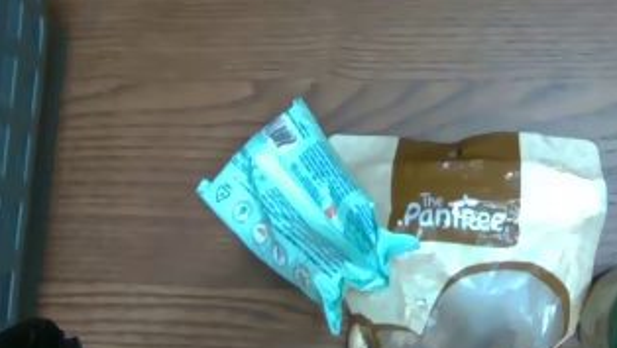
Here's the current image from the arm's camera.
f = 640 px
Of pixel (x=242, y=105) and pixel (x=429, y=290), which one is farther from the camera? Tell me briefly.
Pixel (x=242, y=105) is farther.

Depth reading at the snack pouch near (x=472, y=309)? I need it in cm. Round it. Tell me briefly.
I'd say 33 cm.

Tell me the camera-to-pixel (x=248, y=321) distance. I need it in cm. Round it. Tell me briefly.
Close to 37 cm.

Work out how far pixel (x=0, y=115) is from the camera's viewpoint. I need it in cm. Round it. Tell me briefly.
Estimated at 34 cm.

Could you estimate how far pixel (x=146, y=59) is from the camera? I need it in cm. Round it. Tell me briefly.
Its depth is about 41 cm.

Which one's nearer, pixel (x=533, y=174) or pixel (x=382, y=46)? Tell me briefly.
Looks like pixel (x=533, y=174).

